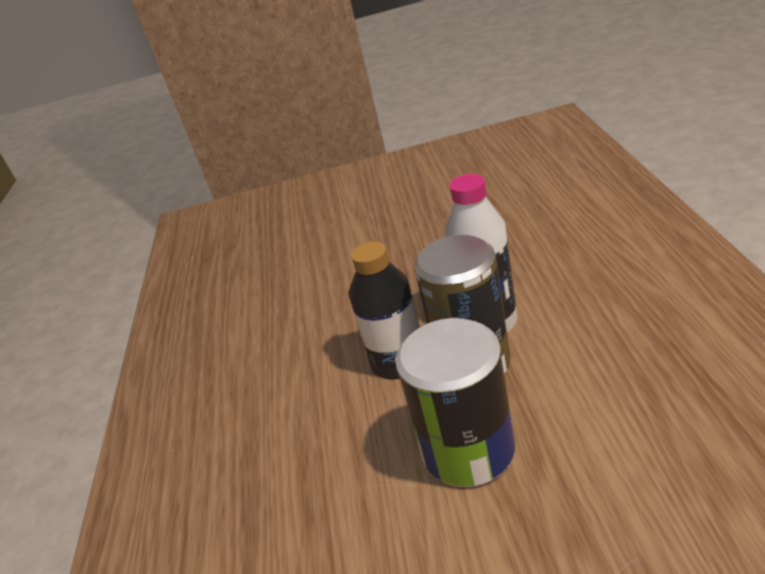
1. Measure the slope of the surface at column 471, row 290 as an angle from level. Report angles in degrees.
About 90 degrees
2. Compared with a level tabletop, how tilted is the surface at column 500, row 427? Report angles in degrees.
About 90 degrees
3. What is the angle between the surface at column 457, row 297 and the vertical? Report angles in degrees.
About 0 degrees
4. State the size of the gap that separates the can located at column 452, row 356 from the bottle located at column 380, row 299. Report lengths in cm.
About 6.9 cm
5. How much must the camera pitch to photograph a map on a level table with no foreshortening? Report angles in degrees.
About 55 degrees
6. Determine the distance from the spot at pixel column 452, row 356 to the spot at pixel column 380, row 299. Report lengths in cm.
About 12.1 cm
